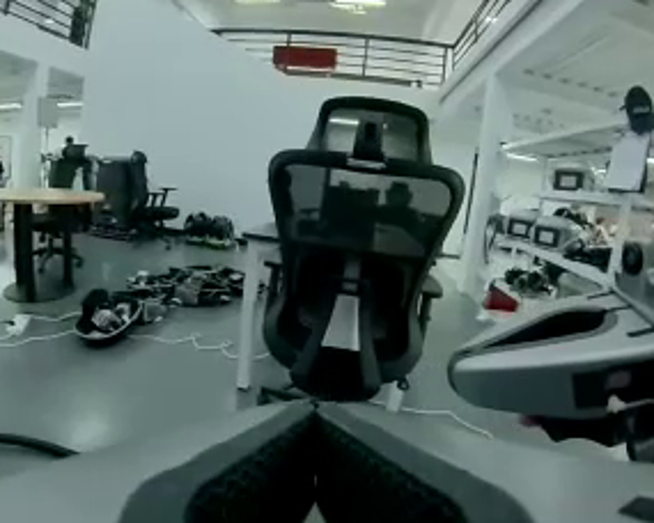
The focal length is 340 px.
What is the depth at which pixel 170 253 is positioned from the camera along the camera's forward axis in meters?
3.772

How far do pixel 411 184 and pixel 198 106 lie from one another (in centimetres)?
430.6

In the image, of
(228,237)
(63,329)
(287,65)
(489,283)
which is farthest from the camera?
(287,65)

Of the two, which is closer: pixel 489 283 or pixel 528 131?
pixel 489 283

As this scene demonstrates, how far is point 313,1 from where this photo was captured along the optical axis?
701.7 cm

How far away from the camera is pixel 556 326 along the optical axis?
0.181 m

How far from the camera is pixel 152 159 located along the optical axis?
4.347m

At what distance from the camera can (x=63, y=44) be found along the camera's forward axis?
12.172 ft

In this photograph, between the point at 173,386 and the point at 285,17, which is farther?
the point at 285,17

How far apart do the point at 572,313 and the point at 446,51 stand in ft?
22.110

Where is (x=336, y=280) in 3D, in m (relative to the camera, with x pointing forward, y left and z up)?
(0.958, -0.025, -0.054)

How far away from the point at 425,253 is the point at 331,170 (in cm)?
34.5

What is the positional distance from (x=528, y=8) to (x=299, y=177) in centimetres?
279.5

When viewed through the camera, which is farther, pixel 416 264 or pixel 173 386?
pixel 173 386

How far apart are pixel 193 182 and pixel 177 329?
290.2 cm

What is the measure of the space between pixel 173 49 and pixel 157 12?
71.2 cm

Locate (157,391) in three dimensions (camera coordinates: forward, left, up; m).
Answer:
(1.475, 0.777, -0.613)

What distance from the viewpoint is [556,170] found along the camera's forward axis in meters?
2.285

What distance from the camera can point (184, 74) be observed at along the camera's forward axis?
412.5 cm

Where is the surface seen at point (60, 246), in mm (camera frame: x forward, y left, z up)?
(2950, 2654, 108)

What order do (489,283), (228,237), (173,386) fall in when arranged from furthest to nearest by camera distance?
(228,237), (489,283), (173,386)

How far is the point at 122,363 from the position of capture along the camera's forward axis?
1.619 metres

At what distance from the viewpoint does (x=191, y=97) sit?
13.747ft
